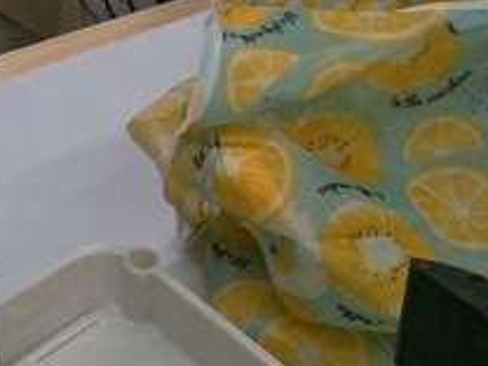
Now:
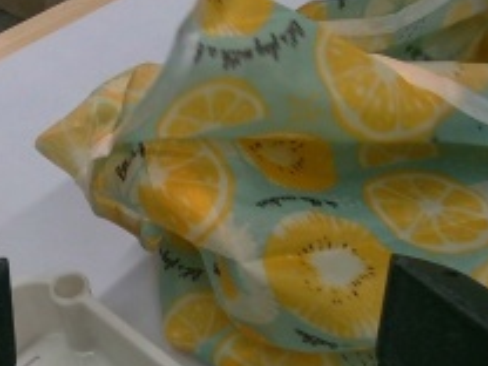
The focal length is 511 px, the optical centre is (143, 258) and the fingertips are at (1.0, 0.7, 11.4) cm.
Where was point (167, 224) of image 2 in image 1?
[236, 208]
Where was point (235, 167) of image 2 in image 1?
[298, 159]
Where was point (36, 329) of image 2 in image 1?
[96, 298]
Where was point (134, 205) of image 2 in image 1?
[208, 190]
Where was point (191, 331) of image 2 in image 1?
[238, 312]
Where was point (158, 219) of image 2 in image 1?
[229, 203]
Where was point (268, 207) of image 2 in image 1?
[327, 194]
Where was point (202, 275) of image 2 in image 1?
[254, 263]
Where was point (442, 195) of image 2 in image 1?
[473, 197]
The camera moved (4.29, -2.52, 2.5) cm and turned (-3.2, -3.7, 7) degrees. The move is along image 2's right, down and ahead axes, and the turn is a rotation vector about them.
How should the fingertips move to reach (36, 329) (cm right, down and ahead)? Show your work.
In image 1: (96, 298)
Lens distortion: small
With the camera's turn undone = (96, 298) rotated by (3.2, 3.7, -7) degrees = (133, 273)
Disparity in x = 133 - 36 = 97 px
Pixels from centre = 133 - 143 = -10 px
Depth = (focal length · move right - pixels from centre · move ahead) / disparity = (511 · 4.29 - (-10) · 2.5) / 97 = (2192.19 - (-25)) / 97 = 2217.19 / 97 = 22.9 cm
Right of the camera = (x - centre x) · depth / focal length = (36 - 143) · 22.9 / 511 = -4.8 cm
Down from the camera = (y - centre y) · depth / focal length = (329 - 258) · 22.9 / 511 = 3.2 cm
Offset = (right, down, depth) - fingertips = (-4.8, 3.2, 22.9) - (1.0, 0.7, 11.4) = (-5.8, 2.5, 11.5) cm
Between the fingers? no
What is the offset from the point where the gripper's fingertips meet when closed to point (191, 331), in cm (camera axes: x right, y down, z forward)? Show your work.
In image 1: (238, 312)
Lens distortion: small
With the camera's turn undone = (238, 312) rotated by (3.2, 3.7, -7) degrees = (276, 270)
Disparity in x = 276 - 191 = 85 px
Pixels from centre = 276 - 143 = 133 px
Depth = (focal length · move right - pixels from centre · move ahead) / disparity = (511 · 4.29 - 133 · 2.5) / 85 = (2192.19 - 332.5) / 85 = 1859.69 / 85 = 21.9 cm
Right of the camera = (x - centre x) · depth / focal length = (191 - 143) · 21.9 / 511 = 2.1 cm
Down from the camera = (y - centre y) · depth / focal length = (331 - 258) · 21.9 / 511 = 3.1 cm
Offset = (right, down, depth) - fingertips = (2.1, 3.1, 21.9) - (1.0, 0.7, 11.4) = (1.1, 2.4, 10.5) cm
Between the fingers? no
